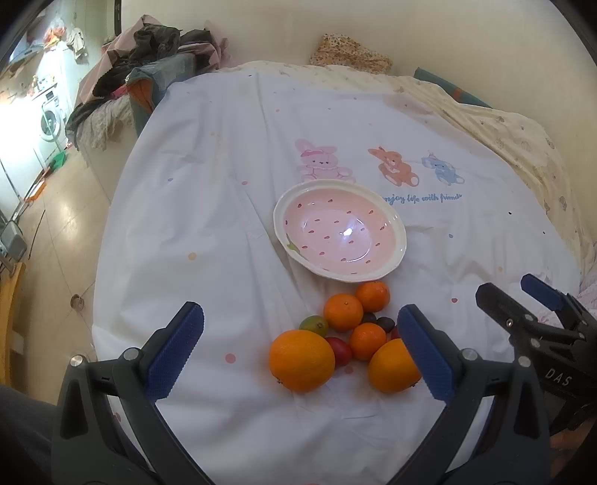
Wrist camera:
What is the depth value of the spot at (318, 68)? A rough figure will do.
955mm

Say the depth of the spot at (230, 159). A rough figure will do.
400mm

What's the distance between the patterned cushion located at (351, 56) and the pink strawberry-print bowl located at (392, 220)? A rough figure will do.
1537mm

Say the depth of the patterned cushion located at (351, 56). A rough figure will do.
1205mm

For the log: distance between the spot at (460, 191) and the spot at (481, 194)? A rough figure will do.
86mm

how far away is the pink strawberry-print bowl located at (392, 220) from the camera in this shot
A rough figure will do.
349mm

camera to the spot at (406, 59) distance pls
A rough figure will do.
1222mm

